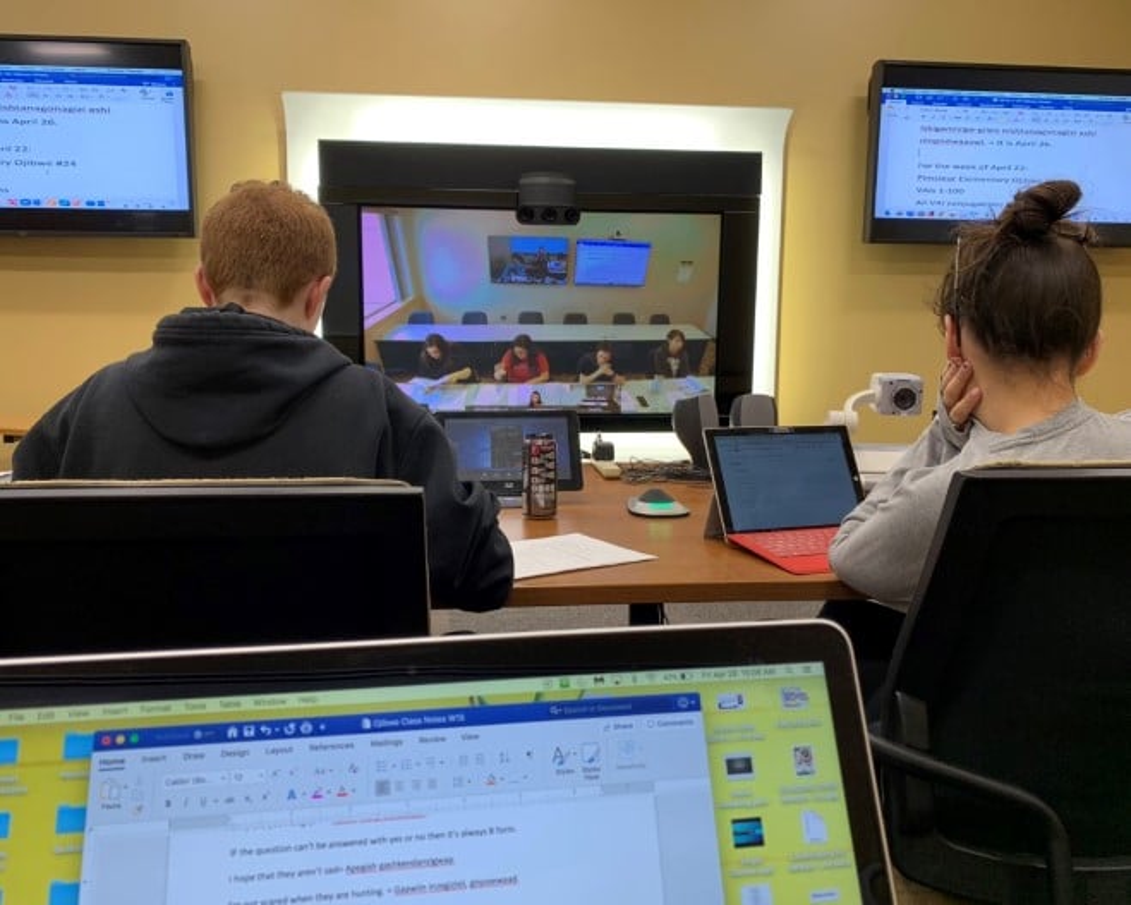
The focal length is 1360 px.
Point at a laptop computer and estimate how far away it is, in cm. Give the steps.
Location: (783, 490)
Edges: (706, 428), (834, 533)
Apparent span = √((834 − 706)² + (533 − 428)²) = 166 px
Real span ≈ 32.5 cm
Distance from the camera = focal length × real span / apparent span = 1360 × 32.5 / 166 = 266.3 cm
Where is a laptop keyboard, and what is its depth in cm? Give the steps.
Location: (797, 541)
Edges: (761, 543), (831, 540)
Apparent span = √((831 − 761)² + (543 − 540)²) = 70 px
Real span ≈ 13.4 cm
Distance from the camera = focal length × real span / apparent span = 1360 × 13.4 / 70 = 260.3 cm
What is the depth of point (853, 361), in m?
4.399
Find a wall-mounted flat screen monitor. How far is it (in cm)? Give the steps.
Location: (584, 309)
Edges: (340, 255), (752, 292)
Apparent span = √((752 − 340)² + (292 − 255)²) = 414 px
Real span ≈ 128.2 cm
Distance from the camera = focal length × real span / apparent span = 1360 × 128.2 / 414 = 421.1 cm
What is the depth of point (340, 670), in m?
1.402
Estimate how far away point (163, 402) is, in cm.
211.6
